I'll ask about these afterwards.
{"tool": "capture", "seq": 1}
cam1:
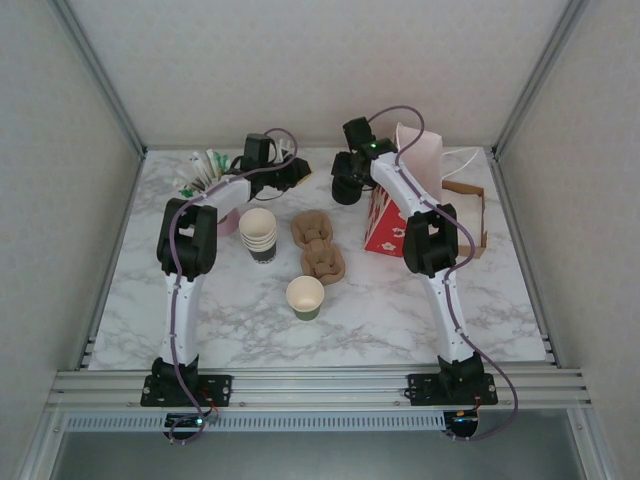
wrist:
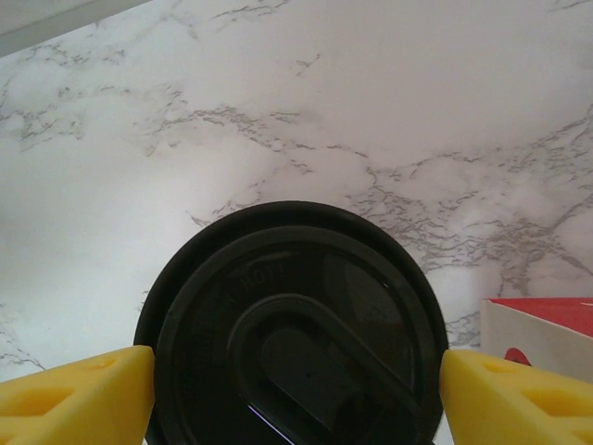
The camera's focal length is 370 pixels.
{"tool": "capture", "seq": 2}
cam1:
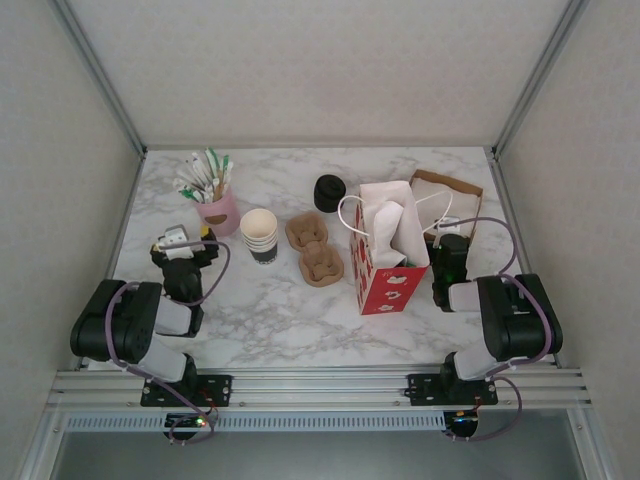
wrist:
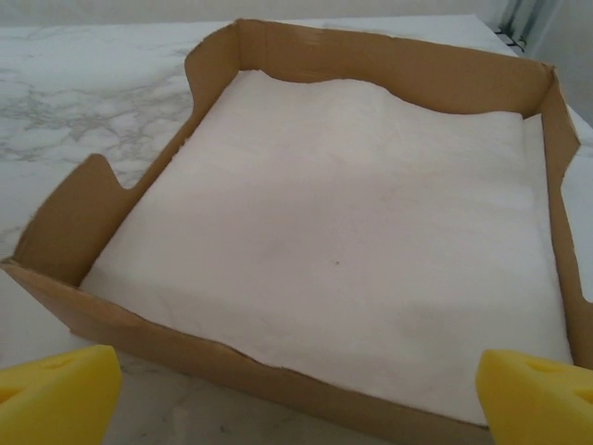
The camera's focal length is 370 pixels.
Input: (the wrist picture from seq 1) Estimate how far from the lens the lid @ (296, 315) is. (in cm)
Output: 9.0
